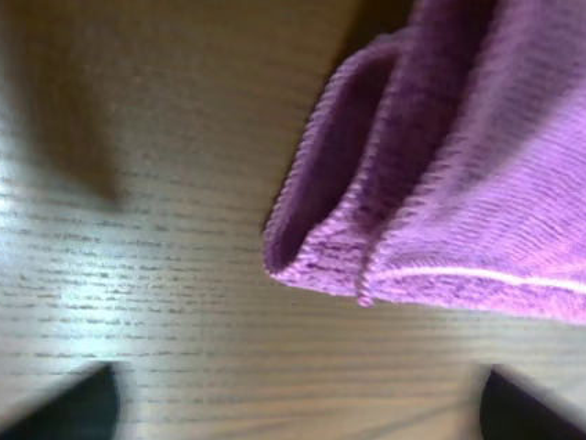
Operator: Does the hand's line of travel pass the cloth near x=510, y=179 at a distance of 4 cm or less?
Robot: No
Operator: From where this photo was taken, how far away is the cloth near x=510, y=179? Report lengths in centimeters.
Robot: 13.0
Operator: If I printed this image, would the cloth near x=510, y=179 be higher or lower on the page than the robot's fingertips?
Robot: Higher
